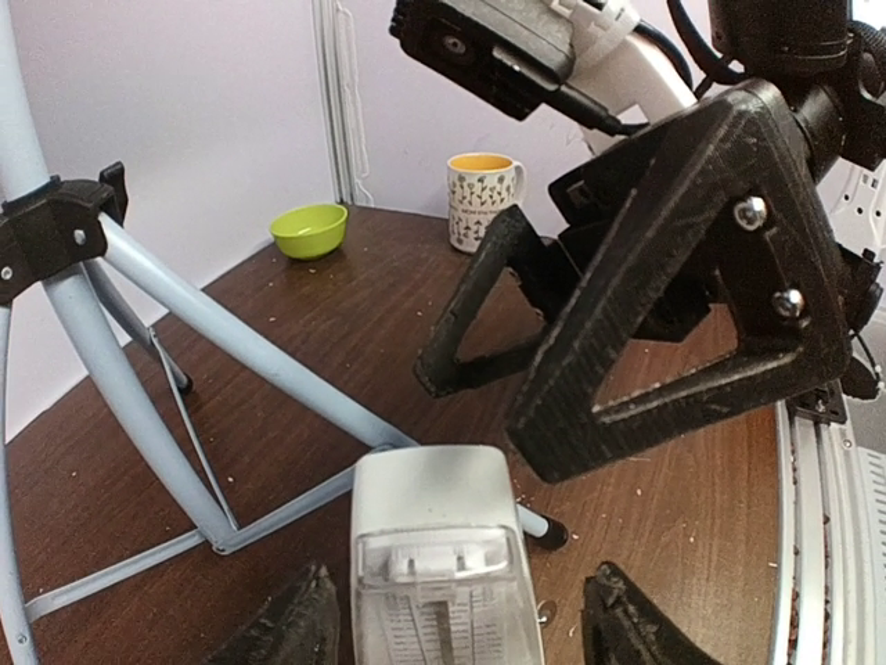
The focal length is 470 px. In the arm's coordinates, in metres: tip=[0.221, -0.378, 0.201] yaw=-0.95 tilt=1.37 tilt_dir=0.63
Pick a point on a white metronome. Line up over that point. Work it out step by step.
White metronome: pixel (440, 582)
Spot straight below the gripper: (459, 588)
Gap right in the picture ≈ -0.004 m
Gap up in the picture ≈ 0.000 m
Picture right, in the arm's axes = (cos(yaw), sin(yaw)) = (cos(-0.95), sin(-0.95)) = (0.582, -0.813)
Picture up, in the arm's axes = (-sin(yaw), cos(yaw)) = (0.813, 0.582)
Move = gap right × picture right + gap up × picture up = -0.004 × (0.582, -0.813) + 0.000 × (0.813, 0.582) = (-0.002, 0.003) m
Goal = tip + move = (0.221, -0.378) + (-0.002, 0.003) = (0.219, -0.375) m
Length of the move = √((-0.002)² + 0.003²) = 0.004 m
Already lined up (within 0.02 m)? 0.004 < 0.02, so yes
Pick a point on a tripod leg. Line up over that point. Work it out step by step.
Tripod leg: pixel (112, 301)
Spot straight below the gripper: (459, 588)
Gap right in the picture ≈ -0.191 m
Gap up in the picture ≈ 0.137 m
Picture right, in the arm's axes = (cos(yaw), sin(yaw)) = (cos(-0.95), sin(-0.95)) = (0.582, -0.813)
Picture up, in the arm's axes = (-sin(yaw), cos(yaw)) = (0.813, 0.582)
Move = gap right × picture right + gap up × picture up = -0.191 × (0.582, -0.813) + 0.137 × (0.813, 0.582) = (0.000, 0.235) m
Goal = tip + move = (0.221, -0.378) + (0.000, 0.235) = (0.221, -0.143) m
Length of the move = √(0.000² + 0.235²) = 0.235 m
Already lined up (within 0.02 m)? 0.235 ≥ 0.02, so no
